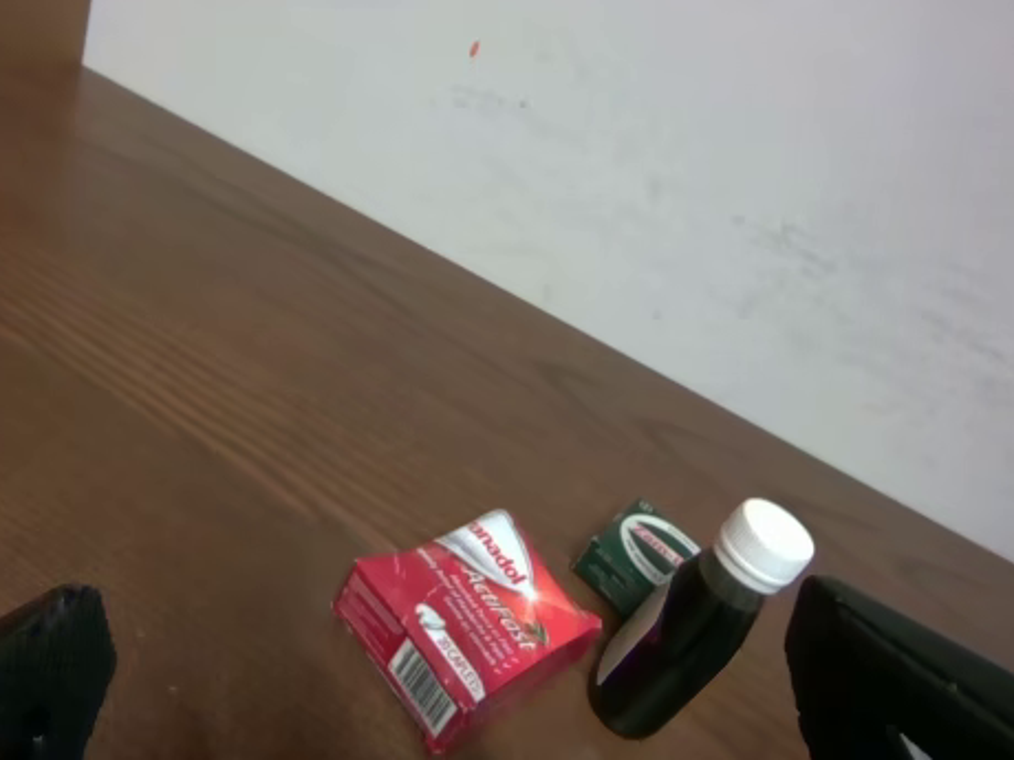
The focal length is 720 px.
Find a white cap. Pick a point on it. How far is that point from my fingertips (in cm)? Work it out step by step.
Where the fingertips would meet: pixel (425, 619), depth ≈ 9.5 cm
White cap: pixel (763, 543), depth ≈ 25.7 cm
Ahead = object depth - fingertip depth = 25.7 - 9.5 = 16.2 cm
Right of the fingertips ≈ 12.0 cm
Down from the fingertips ≈ 3.0 cm
Total distance = √(ahead² + right² + down²) = √(16.2² + 12.0² + 3.0²) = 20.4 cm
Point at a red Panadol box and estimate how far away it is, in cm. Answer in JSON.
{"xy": [459, 613], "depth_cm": 27.1}
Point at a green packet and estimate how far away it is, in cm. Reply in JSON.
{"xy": [635, 551], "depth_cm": 36.0}
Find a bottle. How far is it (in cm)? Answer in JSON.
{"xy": [680, 637], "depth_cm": 27.4}
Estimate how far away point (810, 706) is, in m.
0.090
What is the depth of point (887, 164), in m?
0.497
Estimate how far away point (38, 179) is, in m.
0.494
